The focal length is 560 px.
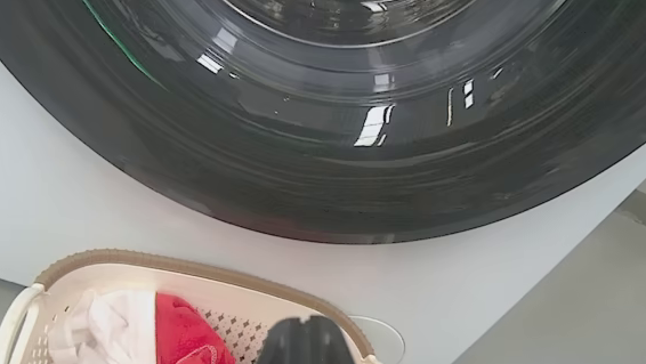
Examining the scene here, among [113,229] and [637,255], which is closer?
[113,229]

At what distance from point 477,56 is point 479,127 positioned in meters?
0.05

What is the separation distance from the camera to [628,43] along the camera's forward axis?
0.34 metres

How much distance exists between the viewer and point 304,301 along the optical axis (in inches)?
19.88

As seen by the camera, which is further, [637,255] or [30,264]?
[637,255]

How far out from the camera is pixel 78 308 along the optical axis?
1.463ft

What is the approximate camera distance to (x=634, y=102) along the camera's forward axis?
0.35 meters

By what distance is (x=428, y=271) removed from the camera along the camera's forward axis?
492 millimetres

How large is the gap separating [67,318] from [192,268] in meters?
0.11

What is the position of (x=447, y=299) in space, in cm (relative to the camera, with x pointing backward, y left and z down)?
(-51.4, -11.4, 10.8)

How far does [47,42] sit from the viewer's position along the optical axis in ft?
1.10

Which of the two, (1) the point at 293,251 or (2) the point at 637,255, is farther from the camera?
(2) the point at 637,255

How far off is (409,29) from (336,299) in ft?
0.82

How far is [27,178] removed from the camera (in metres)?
0.45

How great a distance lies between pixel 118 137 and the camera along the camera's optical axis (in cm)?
37.5

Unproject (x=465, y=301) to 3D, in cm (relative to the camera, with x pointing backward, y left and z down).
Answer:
(-51.6, -13.0, 11.1)

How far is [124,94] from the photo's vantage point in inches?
14.13

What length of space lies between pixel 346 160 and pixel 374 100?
49 mm

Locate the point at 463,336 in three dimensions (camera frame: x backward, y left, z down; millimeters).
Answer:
(-547, -138, 152)

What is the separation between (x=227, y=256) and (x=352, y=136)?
6.84 inches

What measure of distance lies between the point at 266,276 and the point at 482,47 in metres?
0.26
